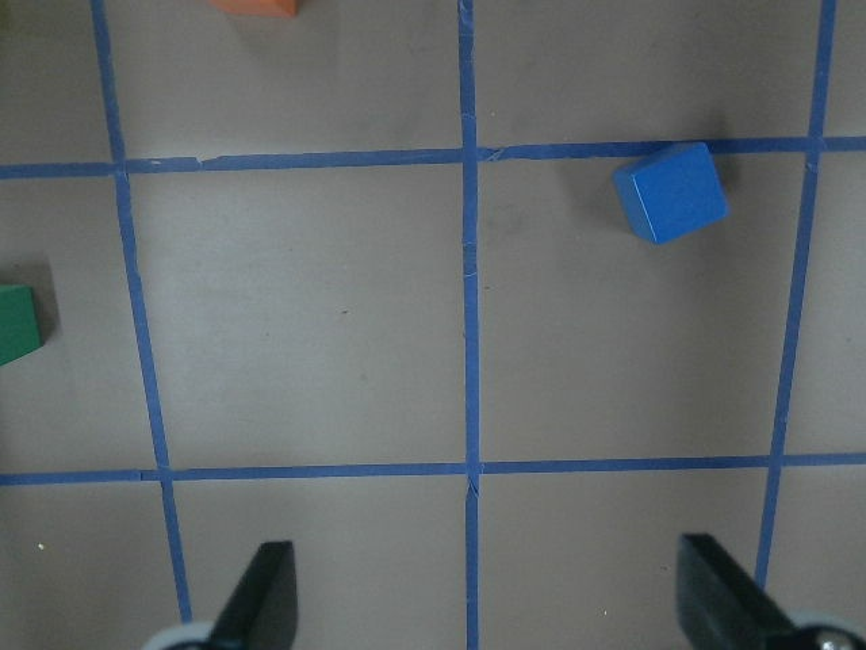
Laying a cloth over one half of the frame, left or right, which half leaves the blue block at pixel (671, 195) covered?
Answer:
right
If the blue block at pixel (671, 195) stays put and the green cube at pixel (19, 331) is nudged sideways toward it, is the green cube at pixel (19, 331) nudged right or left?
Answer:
right
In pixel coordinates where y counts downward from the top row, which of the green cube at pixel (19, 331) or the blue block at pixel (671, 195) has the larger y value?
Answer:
the green cube
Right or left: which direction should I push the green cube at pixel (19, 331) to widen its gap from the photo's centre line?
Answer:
left
